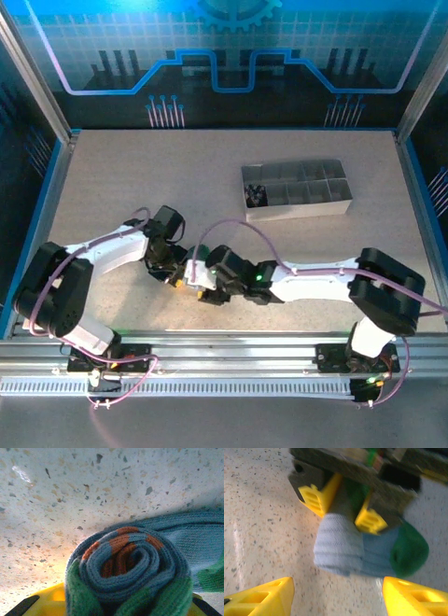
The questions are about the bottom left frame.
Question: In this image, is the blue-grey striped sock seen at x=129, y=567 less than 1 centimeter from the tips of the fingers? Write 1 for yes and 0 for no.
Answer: 0

